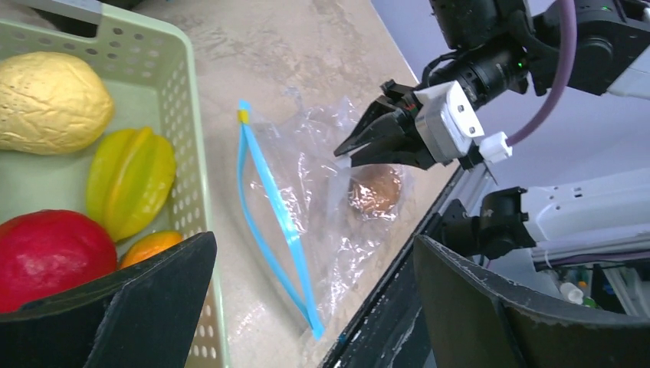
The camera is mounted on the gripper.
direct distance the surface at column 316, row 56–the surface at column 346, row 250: 306 millimetres
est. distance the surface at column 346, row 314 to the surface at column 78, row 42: 382 millimetres
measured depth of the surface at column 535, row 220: 436 millimetres
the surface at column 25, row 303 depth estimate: 75 millimetres
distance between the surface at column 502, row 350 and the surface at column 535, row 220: 434 millimetres
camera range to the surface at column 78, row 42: 265 millimetres
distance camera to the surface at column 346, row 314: 406 millimetres
